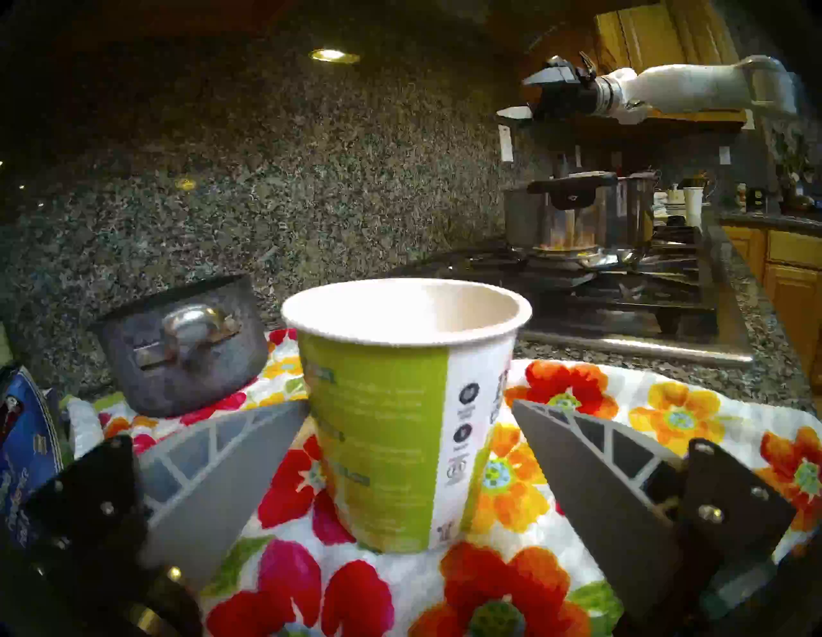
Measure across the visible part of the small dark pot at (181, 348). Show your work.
Real span ≈ 13.7 cm
Edges: (112, 372), (261, 323)
Apparent span = √((261 − 112)² + (372 − 323)²) = 157 px
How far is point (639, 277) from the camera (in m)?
0.330
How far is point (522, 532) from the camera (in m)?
0.117
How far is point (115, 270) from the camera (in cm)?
33.5
